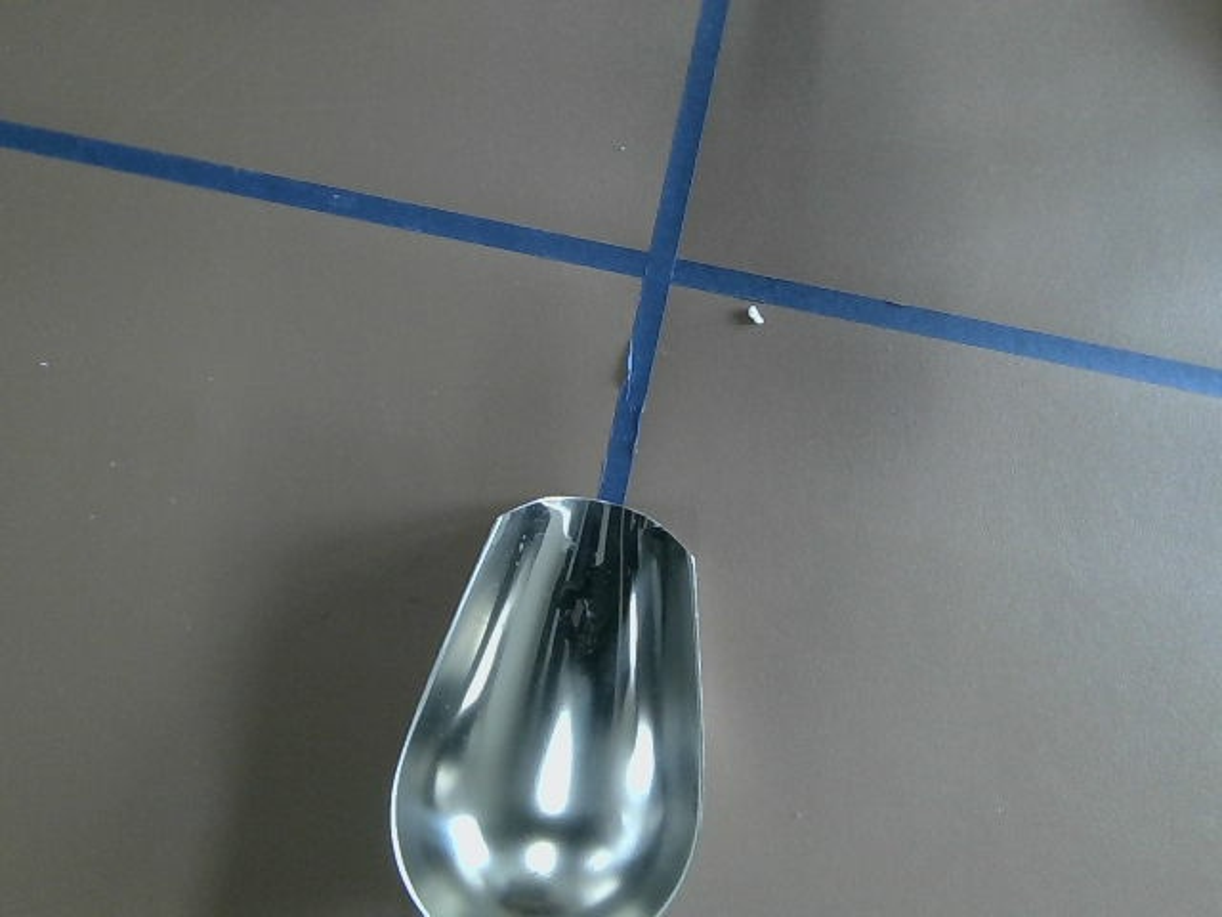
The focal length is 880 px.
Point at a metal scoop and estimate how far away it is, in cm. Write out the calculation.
Location: (545, 801)
Opposite edges: (419, 706), (699, 706)
Apparent size = 699 − 419 = 280 px
Real size ≈ 9.4 cm
Depth = focal length × real size / apparent size = 880 × 9.4 / 280 = 29.5 cm
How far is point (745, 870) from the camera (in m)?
0.318
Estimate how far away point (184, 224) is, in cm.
32.8
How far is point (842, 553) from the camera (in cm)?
32.5
